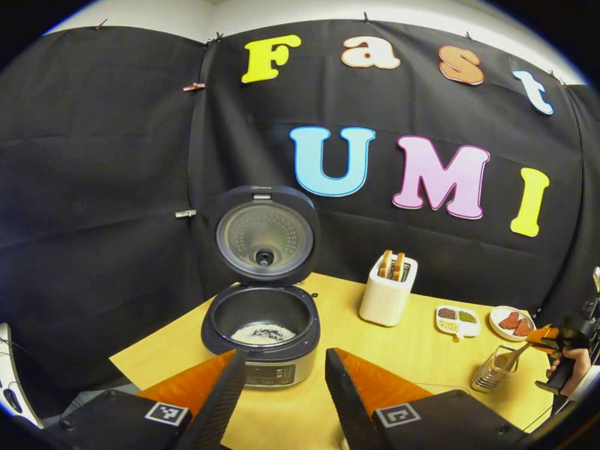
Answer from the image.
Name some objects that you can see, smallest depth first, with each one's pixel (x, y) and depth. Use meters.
1. black rice cooker: [266, 238]; 0.508 m
2. white plate: [468, 329]; 0.537 m
3. purple letter M: [463, 175]; 0.673 m
4. blue letter U: [308, 141]; 0.869 m

